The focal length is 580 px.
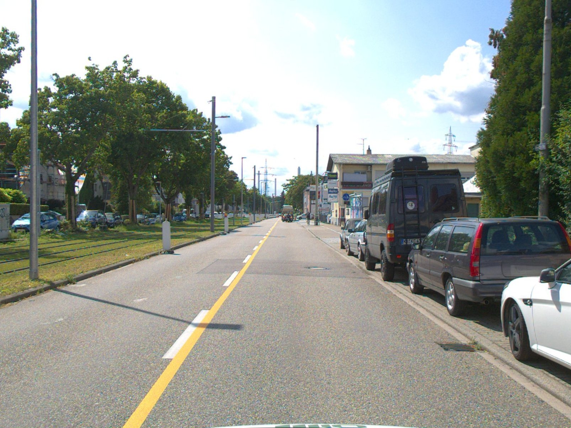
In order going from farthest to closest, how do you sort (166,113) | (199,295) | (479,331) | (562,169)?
1. (166,113)
2. (562,169)
3. (199,295)
4. (479,331)

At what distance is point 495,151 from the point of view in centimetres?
2142

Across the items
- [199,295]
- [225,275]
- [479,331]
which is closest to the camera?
[479,331]

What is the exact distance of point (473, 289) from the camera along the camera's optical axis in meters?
7.99

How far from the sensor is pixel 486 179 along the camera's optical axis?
77.2 ft

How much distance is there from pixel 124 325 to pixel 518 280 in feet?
15.9

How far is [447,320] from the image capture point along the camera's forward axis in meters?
8.55

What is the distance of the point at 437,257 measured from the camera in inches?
330

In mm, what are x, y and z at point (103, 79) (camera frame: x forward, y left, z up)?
(40392, 12727, 8959)

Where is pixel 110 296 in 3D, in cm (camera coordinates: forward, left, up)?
(1024, 310, -139)

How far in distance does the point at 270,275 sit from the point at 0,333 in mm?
7389

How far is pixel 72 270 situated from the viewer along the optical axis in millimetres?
14424

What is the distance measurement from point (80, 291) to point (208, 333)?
16.0 feet

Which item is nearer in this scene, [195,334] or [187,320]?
[195,334]

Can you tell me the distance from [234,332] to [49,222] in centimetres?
3207

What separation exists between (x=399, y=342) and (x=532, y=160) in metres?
14.5

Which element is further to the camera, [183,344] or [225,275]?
[225,275]

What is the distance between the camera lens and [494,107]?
2290 centimetres

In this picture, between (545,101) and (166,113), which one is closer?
(545,101)

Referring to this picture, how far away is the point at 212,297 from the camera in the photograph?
32.8 feet

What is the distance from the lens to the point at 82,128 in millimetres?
38183

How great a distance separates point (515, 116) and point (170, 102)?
40153 mm

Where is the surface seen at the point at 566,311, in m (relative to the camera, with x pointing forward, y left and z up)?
(5.16, -2.52, -0.83)
